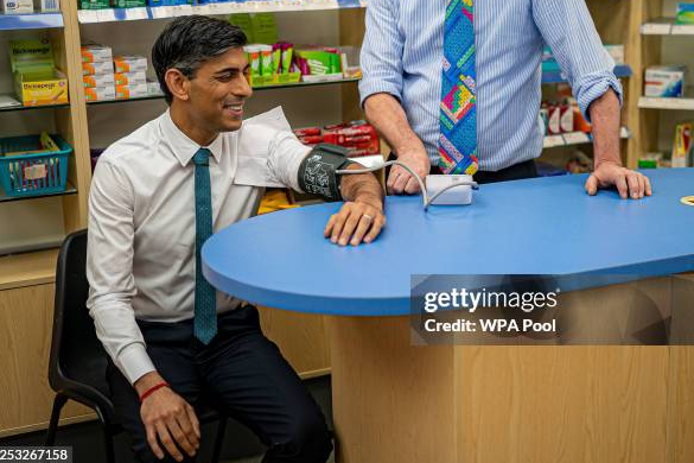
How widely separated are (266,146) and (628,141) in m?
2.91

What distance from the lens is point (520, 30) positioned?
2988 millimetres

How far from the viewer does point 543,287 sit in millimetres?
1979

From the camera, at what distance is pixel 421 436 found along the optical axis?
220 cm

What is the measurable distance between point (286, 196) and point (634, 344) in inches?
88.3

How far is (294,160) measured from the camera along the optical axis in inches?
108

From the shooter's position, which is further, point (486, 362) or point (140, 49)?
point (140, 49)

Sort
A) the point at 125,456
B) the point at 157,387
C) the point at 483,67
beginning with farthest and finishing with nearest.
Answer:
the point at 125,456, the point at 483,67, the point at 157,387

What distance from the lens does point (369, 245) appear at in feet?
7.24

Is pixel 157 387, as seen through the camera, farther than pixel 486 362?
Yes

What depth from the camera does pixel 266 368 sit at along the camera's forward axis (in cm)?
261

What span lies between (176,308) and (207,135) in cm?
47

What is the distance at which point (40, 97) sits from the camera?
373cm

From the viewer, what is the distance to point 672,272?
2085 mm

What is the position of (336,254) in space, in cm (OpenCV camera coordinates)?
(-2, 5, 214)

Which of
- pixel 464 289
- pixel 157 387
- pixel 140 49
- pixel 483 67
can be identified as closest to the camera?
pixel 464 289

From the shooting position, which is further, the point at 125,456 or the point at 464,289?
the point at 125,456

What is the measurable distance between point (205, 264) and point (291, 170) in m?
0.64

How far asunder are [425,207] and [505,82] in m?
0.71

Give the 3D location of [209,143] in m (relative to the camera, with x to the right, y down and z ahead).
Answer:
(-0.37, -0.24, 2.71)

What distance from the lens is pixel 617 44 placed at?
5.11m

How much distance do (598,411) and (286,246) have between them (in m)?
0.79

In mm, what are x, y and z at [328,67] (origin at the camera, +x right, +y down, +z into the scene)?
(-80, -696, 4256)
